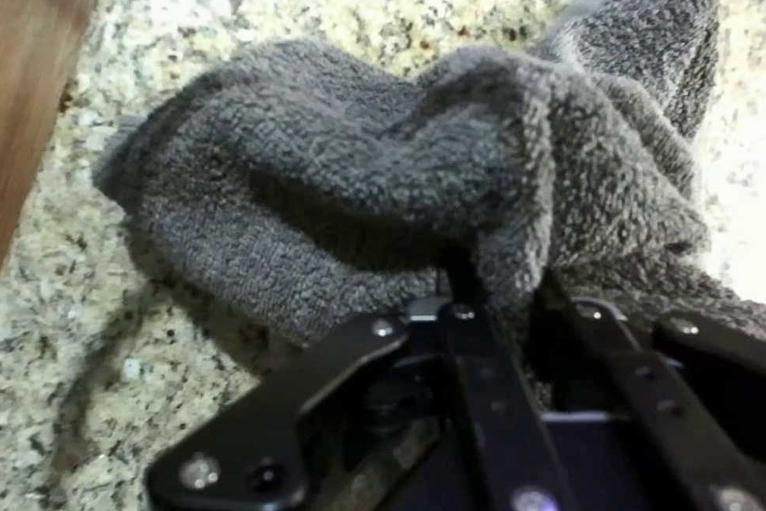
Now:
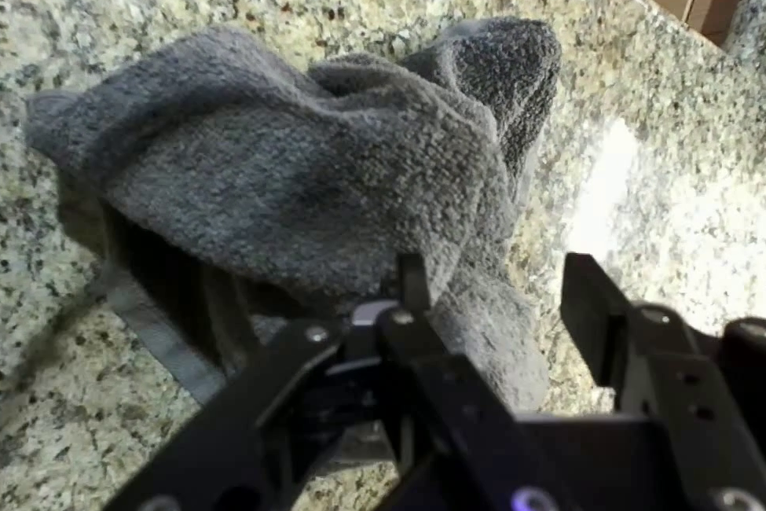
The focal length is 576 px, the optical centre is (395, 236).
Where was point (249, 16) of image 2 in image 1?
[423, 45]
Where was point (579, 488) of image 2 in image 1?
on the gripper
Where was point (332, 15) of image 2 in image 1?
[513, 35]
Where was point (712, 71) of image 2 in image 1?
out of view
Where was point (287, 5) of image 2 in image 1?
[463, 29]
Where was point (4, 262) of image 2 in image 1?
[172, 332]
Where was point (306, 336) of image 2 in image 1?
on the gripper
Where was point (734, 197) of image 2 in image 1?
out of view
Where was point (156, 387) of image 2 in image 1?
hidden
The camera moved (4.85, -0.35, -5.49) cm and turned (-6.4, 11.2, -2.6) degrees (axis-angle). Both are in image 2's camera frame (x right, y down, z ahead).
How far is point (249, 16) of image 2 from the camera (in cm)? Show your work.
Match in image 1: (423, 45)
Lens distortion: small
Corrected for the turn = (423, 45) rotated by (6.4, -11.2, 2.6) degrees = (319, -33)
Parallax in x = 319 − 249 = 70 px
Pixels from centre = 319 − 395 = -76 px
Depth = (focal length × move right − pixels from centre × move ahead) ÷ parallax = (576 × 4.85 − (-76) × (-5.49)) ÷ 70 = (2793.6 − 417.24) ÷ 70 = 2376.36 ÷ 70 = 33.9 cm
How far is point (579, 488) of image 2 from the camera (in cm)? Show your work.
Match in image 1: it moves with the camera, so can't triangulate
Depth by eye ≈ 8.3 cm
